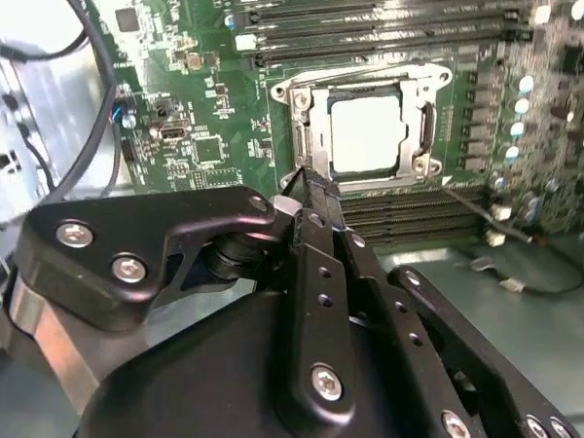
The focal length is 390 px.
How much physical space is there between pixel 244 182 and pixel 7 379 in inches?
6.83

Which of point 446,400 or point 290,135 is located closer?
point 446,400

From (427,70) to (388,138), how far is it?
43 mm

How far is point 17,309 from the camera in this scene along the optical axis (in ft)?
0.242

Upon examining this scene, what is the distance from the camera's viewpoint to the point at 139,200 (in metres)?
0.090

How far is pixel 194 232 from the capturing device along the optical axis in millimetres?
94

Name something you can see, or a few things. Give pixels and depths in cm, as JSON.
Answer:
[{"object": "cpu", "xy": [366, 127], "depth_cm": 22.3}, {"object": "metal-framed socket", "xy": [298, 127], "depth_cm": 22.3}, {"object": "green motherboard", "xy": [180, 118], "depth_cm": 22.1}]

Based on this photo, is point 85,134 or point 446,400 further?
point 85,134

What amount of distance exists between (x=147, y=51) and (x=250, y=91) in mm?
59

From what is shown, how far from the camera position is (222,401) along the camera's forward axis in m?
0.062

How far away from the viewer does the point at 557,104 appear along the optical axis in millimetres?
232

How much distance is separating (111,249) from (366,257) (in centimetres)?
7.9

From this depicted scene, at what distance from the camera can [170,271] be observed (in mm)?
96

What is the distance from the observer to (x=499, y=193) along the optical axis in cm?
24.4

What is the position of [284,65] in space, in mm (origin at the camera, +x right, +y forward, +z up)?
(-4, 210, 84)

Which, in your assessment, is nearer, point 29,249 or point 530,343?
point 29,249

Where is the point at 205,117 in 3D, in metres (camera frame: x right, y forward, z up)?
(-0.050, 0.222, 0.059)

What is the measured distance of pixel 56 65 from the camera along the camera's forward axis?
21.3 cm
